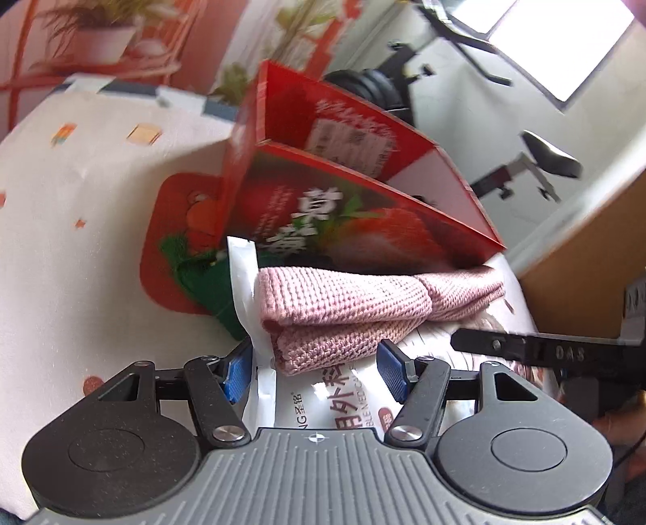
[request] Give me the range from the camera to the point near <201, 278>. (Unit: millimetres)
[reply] 221 mm
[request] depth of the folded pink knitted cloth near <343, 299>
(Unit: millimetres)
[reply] 158 mm
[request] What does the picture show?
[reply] A black two-jawed gripper faces a table with a folded pink cloth, a white printed packet and a red box with strawberry pictures, with an exercise bike in the background.
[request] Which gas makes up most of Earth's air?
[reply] Nitrogen makes up most of Earth's air.
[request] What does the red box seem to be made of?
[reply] Thin printed cardboard
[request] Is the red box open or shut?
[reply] The red box is open.
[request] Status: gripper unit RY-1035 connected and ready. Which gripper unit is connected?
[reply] The connected gripper unit is RY-1035.
